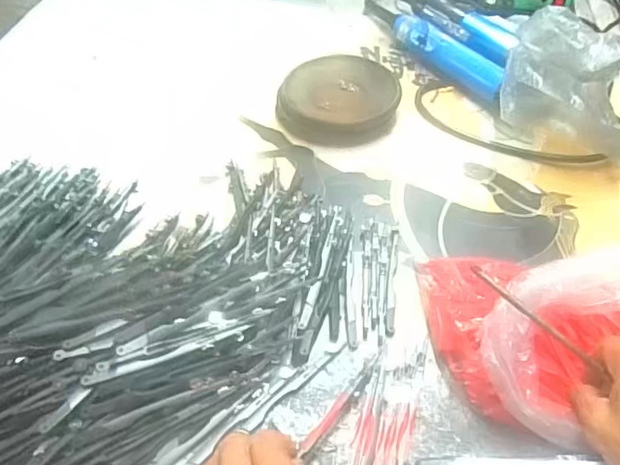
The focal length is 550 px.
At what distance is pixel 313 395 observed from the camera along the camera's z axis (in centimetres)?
36.2

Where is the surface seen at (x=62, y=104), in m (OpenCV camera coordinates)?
(-0.239, -0.124, 0.547)

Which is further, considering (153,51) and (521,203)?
(153,51)

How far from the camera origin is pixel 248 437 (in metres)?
0.287

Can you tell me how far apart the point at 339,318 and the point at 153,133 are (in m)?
0.266

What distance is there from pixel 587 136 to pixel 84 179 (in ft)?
1.488

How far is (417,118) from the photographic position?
550mm

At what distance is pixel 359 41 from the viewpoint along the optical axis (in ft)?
2.079

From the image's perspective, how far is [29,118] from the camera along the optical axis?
53.0 centimetres

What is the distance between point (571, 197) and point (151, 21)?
19.44 inches

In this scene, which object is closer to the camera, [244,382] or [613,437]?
[613,437]

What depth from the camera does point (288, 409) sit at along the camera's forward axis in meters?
0.355

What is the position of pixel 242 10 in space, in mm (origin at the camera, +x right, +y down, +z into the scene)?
(-80, -266, 663)

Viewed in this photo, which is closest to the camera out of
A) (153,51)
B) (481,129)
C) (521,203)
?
(521,203)

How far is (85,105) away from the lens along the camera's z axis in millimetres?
549

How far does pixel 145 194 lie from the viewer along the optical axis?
47.3cm

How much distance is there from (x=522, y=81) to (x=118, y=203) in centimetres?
35.3

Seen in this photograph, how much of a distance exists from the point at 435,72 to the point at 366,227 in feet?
0.770

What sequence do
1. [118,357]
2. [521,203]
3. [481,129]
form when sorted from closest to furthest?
[118,357]
[521,203]
[481,129]

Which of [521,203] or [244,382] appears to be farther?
[521,203]

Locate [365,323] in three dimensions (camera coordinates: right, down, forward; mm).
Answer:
(41, 66, 396)

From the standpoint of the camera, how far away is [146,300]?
363 mm

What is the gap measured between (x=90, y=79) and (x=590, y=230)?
0.504 meters
